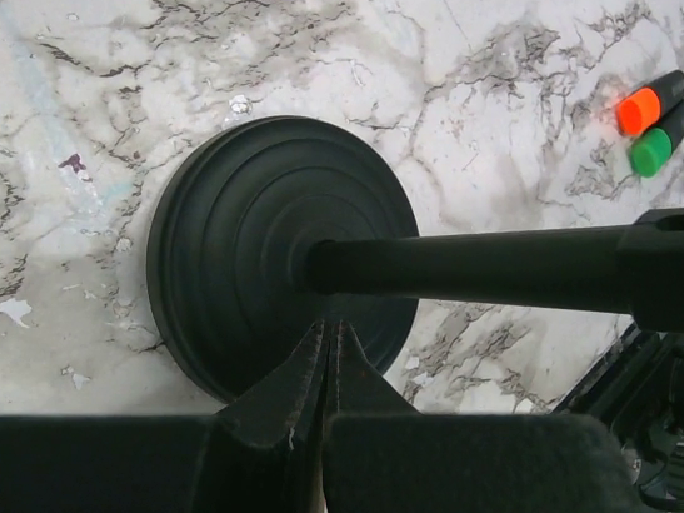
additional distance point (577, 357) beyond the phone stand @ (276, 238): 13.6 cm
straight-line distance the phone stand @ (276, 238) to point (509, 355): 16.3 cm
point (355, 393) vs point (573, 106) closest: point (355, 393)
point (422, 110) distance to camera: 23.8 cm
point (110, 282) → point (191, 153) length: 5.2 cm
